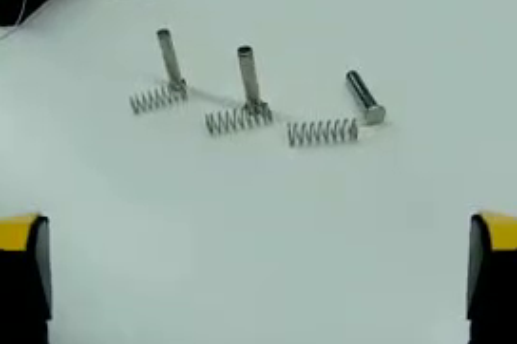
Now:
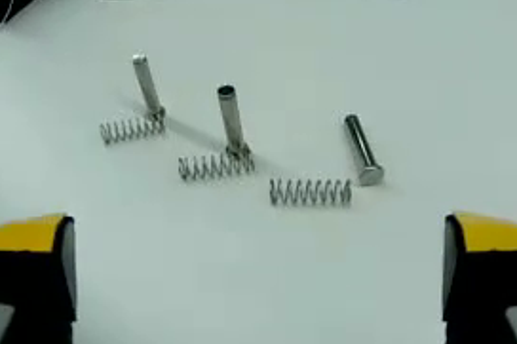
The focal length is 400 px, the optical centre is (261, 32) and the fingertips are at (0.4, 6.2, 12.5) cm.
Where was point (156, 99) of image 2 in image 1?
[178, 70]
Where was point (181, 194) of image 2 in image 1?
[207, 145]
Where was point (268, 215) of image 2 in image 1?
[287, 156]
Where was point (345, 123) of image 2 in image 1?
[347, 79]
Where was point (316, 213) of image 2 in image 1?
[329, 150]
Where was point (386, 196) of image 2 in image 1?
[390, 133]
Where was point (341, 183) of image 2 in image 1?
[348, 121]
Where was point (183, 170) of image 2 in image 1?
[210, 124]
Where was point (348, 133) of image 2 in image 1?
[350, 86]
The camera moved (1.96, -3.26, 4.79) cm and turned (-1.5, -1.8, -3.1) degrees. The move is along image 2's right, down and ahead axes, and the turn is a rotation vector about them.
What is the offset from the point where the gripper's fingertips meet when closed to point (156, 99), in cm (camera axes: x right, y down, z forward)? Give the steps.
Match in image 1: (178, 70)
Lens distortion: small
Without the rotation = (178, 70) rotated by (1.5, 1.8, 3.1) degrees = (190, 55)
Disparity in y = 55 - 99 = -44 px
Pixels from centre = 55 - 32 = 23 px
Depth = (focal length * move down - pixels from centre * move ahead) / disparity = (400 * (-3.26) - 23 * 4.79) / (-44) = (-1304 - 110.17) / (-44) = -1414.17 / (-44) = 32.1 cm
Right of the camera ~ -8.7 cm
Down from the camera ~ 5.6 cm
Offset = (right, down, depth) - fingertips = (-8.7, 5.6, 32.1) - (0.4, 6.2, 12.5) = (-9.1, -0.6, 19.6) cm
If I closed now, would that point be between the fingertips? no
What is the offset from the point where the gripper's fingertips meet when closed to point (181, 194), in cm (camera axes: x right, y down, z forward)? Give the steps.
Match in image 1: (207, 145)
Lens distortion: too large to triangulate
Depth by eye ~ 24.9 cm
Right of the camera ~ -5.4 cm
Down from the camera ~ 10.9 cm
Offset = (right, down, depth) - fingertips = (-5.4, 10.9, 24.9) - (0.4, 6.2, 12.5) = (-5.8, 4.7, 12.4) cm
If I closed now, would that point be between the fingertips? no
